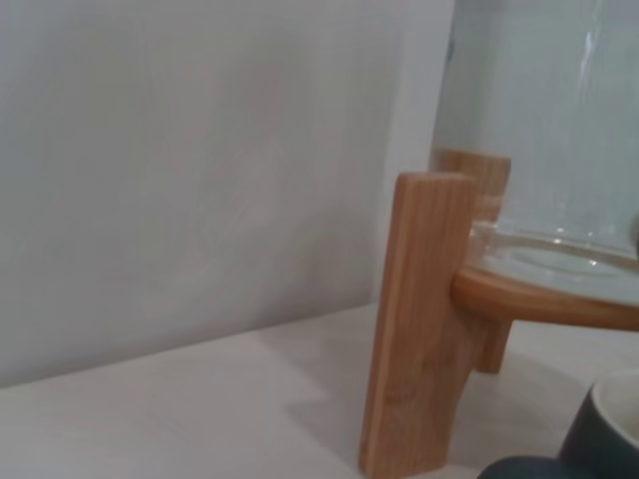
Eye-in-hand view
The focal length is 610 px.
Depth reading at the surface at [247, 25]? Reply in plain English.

Looking through the camera, the surface at [247, 25] is about 0.371 meters away.

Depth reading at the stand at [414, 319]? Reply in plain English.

Looking through the camera, the stand at [414, 319] is about 0.261 meters away.

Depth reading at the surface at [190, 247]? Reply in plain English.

Looking through the camera, the surface at [190, 247] is about 0.393 meters away.

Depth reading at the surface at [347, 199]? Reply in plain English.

Looking through the camera, the surface at [347, 199] is about 0.475 meters away.

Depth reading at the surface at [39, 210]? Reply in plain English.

Looking through the camera, the surface at [39, 210] is about 0.325 meters away.

